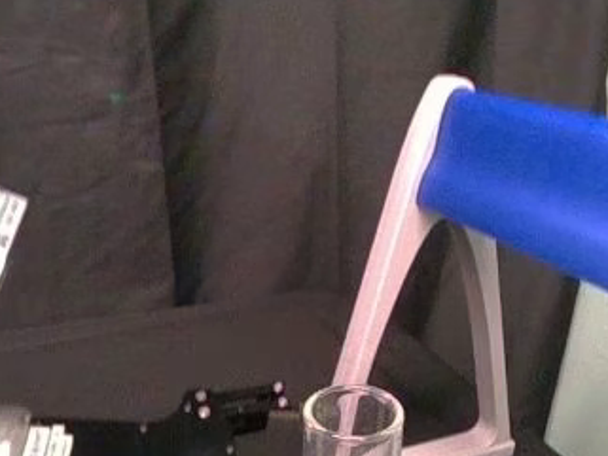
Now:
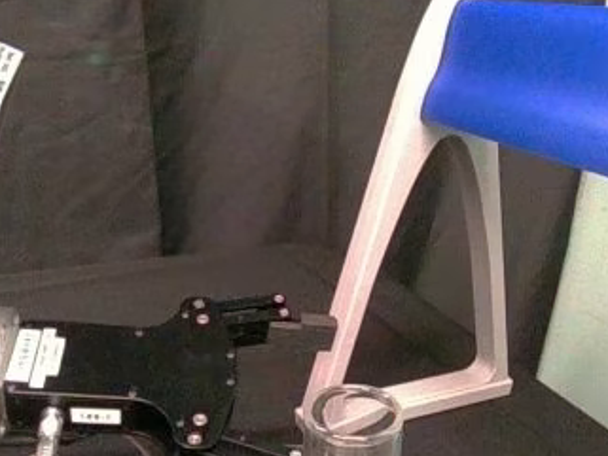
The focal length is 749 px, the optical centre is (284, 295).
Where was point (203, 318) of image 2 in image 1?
[204, 411]
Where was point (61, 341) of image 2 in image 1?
[69, 439]
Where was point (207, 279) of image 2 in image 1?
[220, 332]
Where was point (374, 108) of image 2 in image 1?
[382, 159]
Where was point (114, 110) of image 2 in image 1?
[128, 169]
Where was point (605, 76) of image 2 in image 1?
[587, 185]
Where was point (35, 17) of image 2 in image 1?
[52, 82]
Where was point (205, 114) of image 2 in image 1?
[216, 169]
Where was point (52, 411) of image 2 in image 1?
out of view
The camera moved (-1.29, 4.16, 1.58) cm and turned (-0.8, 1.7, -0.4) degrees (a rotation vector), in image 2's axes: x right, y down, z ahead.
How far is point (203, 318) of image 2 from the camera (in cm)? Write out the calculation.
Same point in image 1: (204, 411)
Lens distortion: small
With the camera's turn undone = (204, 411) rotated by (0.8, -1.7, 0.4) degrees = (181, 400)
Parallax in y = 400 − 318 = 82 px
Pixels from centre = 400 − 295 = 105 px
Depth = (focal length × move down − pixels from centre × move ahead) ÷ parallax = (749 × 4.16 − 105 × 1.58) ÷ 82 = (3115.84 − 165.9) ÷ 82 = 2949.94 ÷ 82 = 36.0 cm
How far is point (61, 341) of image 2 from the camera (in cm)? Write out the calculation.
Same point in image 1: (69, 439)
Lens distortion: small
With the camera's turn undone = (69, 439) rotated by (0.8, -1.7, 0.4) degrees = (44, 428)
Parallax in y = 428 − 341 = 87 px
Pixels from centre = 428 − 295 = 133 px
Depth = (focal length × move down − pixels from centre × move ahead) ÷ parallax = (749 × 4.16 − 133 × 1.58) ÷ 87 = (3115.84 − 210.14) ÷ 87 = 2905.7 ÷ 87 = 33.4 cm
